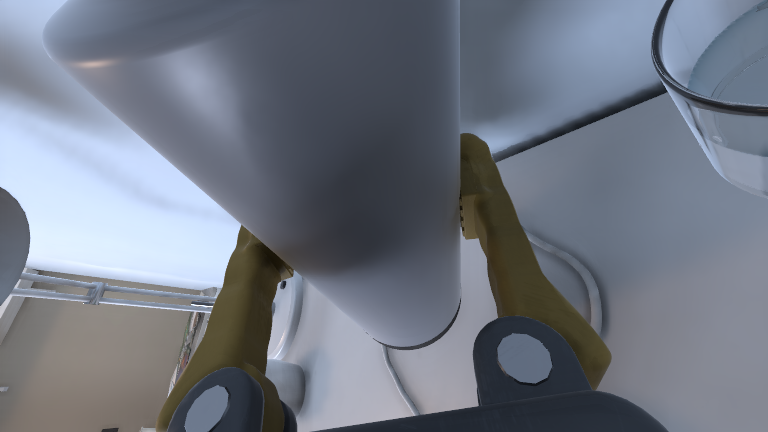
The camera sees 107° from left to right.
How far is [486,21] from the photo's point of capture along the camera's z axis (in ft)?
0.515

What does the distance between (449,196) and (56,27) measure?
8.1 centimetres

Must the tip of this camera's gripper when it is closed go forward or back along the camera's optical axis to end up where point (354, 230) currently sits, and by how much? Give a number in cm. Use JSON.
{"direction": "back", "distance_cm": 6.9}

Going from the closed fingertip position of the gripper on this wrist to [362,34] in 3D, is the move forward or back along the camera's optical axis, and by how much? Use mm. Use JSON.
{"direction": "back", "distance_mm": 98}

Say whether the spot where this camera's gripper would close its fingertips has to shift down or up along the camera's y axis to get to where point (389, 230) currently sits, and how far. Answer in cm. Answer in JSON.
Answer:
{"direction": "down", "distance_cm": 1.7}

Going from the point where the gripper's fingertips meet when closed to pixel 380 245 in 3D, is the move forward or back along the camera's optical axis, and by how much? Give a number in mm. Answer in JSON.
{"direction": "back", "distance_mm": 61}

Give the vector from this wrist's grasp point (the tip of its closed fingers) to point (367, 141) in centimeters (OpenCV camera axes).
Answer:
(0.5, 0.1, -8.6)

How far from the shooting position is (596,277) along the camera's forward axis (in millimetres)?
173

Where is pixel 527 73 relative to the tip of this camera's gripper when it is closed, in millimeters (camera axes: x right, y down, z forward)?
(100, -79, 50)

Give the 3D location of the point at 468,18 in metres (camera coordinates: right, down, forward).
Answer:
(0.046, -0.108, 0.156)

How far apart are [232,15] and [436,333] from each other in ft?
0.565

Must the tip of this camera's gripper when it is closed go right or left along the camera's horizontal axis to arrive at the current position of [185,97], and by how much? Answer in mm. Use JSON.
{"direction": "left", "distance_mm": 18}

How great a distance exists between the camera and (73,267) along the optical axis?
1576mm

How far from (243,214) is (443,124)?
1.89 inches

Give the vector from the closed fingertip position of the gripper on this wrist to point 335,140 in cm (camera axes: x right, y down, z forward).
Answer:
(0.0, 0.1, -8.9)

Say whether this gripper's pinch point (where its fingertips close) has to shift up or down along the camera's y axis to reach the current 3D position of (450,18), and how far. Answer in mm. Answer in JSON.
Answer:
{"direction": "up", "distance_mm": 21}

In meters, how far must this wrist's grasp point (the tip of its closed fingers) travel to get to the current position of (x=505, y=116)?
0.149

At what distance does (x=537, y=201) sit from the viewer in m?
0.216

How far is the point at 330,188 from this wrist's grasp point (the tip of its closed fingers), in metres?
0.082

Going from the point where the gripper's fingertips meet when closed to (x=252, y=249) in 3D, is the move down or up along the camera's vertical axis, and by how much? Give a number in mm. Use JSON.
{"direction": "down", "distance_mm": 25}
